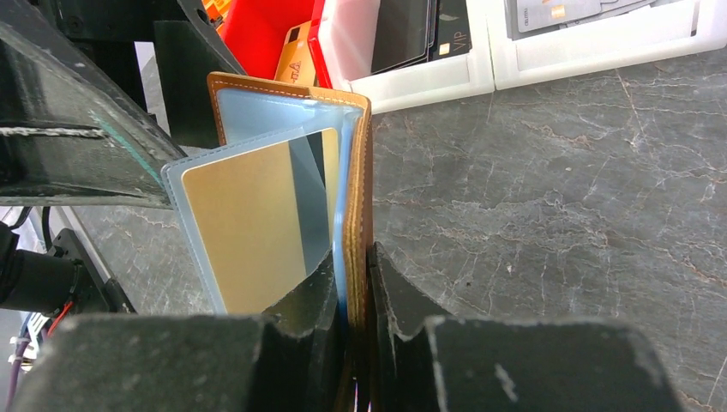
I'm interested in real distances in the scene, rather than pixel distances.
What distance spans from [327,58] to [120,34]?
0.149 meters

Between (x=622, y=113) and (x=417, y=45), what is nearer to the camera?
(x=622, y=113)

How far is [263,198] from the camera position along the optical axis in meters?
0.127

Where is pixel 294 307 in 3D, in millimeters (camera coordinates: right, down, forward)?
(-15, 22, 83)

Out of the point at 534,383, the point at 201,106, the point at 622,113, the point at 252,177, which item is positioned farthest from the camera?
the point at 622,113

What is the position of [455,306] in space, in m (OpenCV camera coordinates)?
(0.061, 0.064, 0.238)

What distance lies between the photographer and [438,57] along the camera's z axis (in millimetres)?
311

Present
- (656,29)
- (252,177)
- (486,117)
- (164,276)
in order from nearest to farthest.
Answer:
1. (252,177)
2. (656,29)
3. (486,117)
4. (164,276)

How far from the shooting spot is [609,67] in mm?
223

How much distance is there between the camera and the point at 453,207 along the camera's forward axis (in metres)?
0.264

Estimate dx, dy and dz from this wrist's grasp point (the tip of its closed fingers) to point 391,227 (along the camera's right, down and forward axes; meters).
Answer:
(0.024, -0.001, 0.131)

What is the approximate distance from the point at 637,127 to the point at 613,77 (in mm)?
42

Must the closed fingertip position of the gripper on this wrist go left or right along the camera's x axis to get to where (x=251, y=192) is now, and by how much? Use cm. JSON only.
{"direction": "left", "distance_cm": 3.6}

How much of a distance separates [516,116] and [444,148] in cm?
5.6

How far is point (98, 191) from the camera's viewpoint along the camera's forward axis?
12.1 cm

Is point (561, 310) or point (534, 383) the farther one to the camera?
point (561, 310)

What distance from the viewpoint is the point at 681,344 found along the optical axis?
18.2 centimetres

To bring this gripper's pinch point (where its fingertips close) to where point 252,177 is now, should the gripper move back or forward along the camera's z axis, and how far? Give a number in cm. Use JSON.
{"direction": "back", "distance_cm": 2.6}

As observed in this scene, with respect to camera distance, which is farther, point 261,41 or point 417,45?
point 261,41

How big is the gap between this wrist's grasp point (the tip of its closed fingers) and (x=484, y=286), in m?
0.121

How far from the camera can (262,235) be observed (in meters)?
0.131

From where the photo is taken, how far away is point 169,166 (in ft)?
0.357

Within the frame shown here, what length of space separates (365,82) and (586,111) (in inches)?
6.15

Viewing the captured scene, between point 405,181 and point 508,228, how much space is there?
86 millimetres

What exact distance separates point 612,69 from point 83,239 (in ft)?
1.908

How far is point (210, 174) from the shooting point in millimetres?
117

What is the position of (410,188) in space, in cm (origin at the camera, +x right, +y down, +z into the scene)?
(3.7, -1.4, 28.6)
